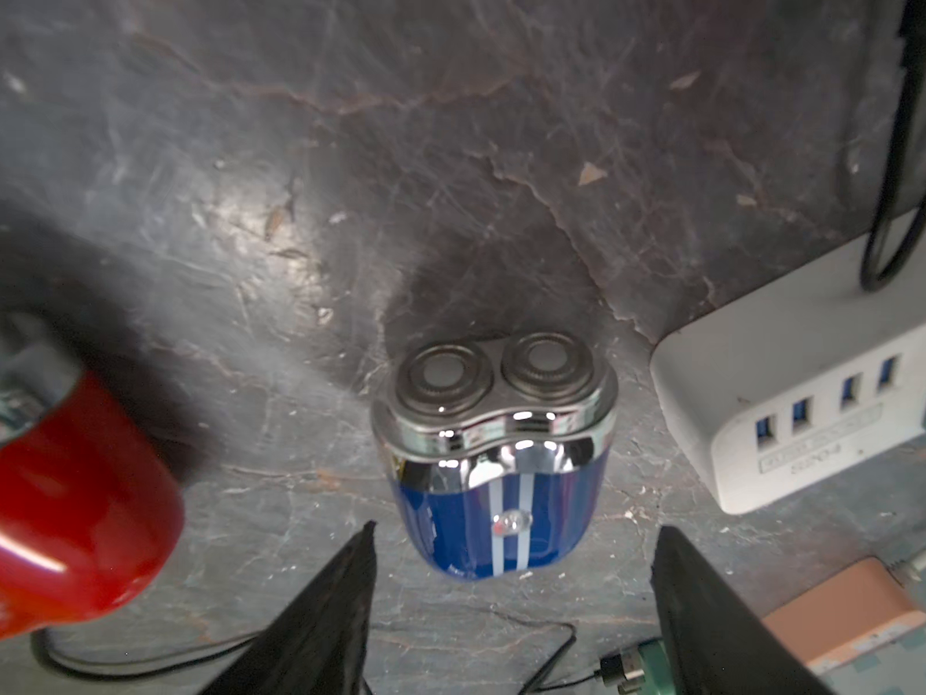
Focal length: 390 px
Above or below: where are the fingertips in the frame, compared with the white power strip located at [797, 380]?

below

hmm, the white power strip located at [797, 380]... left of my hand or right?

right

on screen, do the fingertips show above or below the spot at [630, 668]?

above

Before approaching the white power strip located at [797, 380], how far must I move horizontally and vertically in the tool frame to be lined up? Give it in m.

0.066 right, 0.039 up

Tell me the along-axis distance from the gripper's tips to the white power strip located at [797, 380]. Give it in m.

0.014

